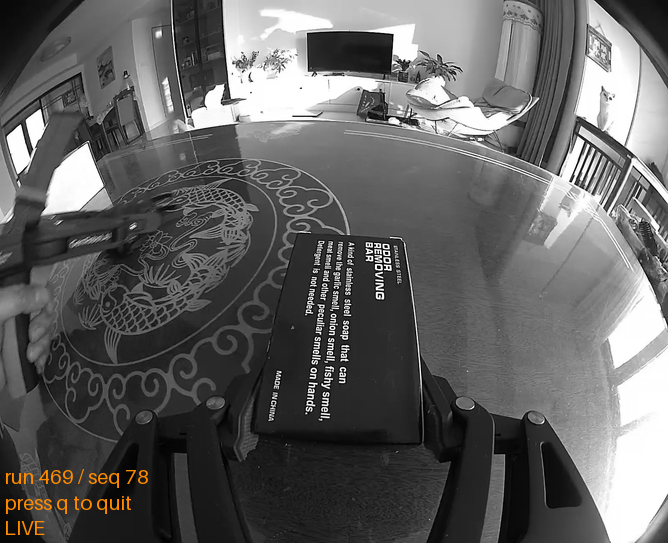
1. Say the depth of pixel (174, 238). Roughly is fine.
The camera sees pixel (174, 238) at a depth of 19 cm.
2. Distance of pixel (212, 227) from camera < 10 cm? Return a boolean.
False
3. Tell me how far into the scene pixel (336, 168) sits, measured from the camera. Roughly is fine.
Pixel (336, 168) sits 26 cm from the camera.
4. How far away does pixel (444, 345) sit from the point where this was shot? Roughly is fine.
In this image, the depth of pixel (444, 345) is roughly 13 cm.
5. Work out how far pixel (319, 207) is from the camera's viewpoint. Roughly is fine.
From the viewpoint of this photo, pixel (319, 207) is 21 cm away.
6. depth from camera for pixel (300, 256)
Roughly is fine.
The distance from the camera to pixel (300, 256) is 13 cm.
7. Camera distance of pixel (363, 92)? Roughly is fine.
Looking through the camera, pixel (363, 92) is about 198 cm away.
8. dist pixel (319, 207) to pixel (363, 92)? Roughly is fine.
Straight-line distance, pixel (319, 207) to pixel (363, 92): 256 cm.
